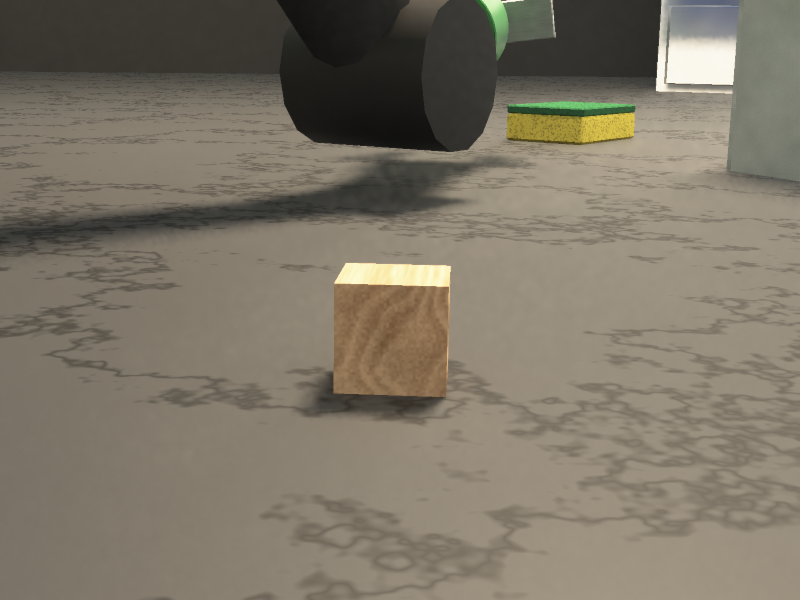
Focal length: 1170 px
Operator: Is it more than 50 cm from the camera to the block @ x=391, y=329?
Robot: no
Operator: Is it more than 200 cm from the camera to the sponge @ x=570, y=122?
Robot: no
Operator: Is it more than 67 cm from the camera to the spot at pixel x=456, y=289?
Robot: no
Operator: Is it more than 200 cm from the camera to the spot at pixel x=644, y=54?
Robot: yes
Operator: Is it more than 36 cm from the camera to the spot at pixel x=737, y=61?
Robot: yes
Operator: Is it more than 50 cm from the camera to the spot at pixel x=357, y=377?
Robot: no
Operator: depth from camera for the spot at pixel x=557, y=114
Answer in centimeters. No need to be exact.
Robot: 84 cm
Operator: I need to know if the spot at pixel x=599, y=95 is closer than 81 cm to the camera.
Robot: no
